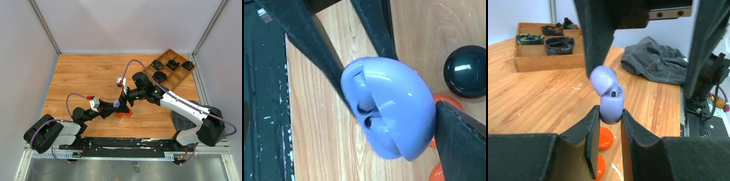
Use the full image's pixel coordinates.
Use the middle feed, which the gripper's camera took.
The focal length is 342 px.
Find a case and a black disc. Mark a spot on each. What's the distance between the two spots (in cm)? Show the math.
Case: at (391, 107), depth ≈ 14.0 cm
Black disc: at (471, 72), depth ≈ 30.2 cm
Gap in the image plane ≈ 8.9 cm
Depth gap = 30.2 - 14.0 = 16.2 cm
Distance = √(gap in the image plane² + depth gap²) = √(8.9² + 16.2²) = 18.5 cm
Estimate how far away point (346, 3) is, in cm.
37.2
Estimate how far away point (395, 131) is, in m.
0.143
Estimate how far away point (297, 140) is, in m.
0.361
